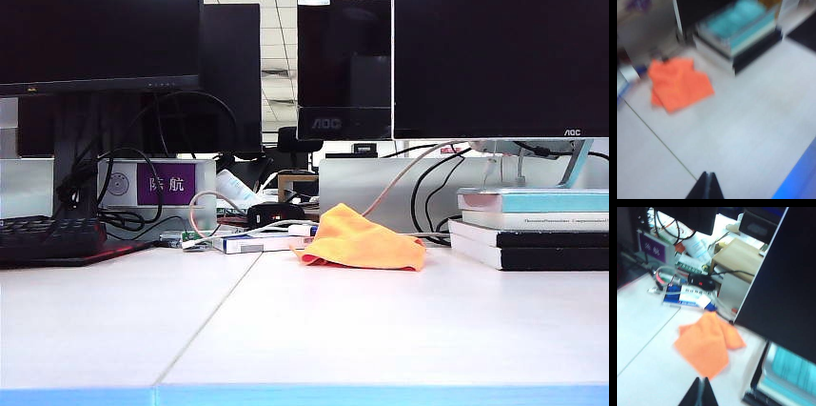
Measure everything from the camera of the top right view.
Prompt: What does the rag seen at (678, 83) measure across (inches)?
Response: Width-wise, the rag seen at (678, 83) comes in at 7.2 inches.

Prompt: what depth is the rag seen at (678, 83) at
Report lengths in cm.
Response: Relative to the camera, the rag seen at (678, 83) sits at a depth of 60.3 centimeters.

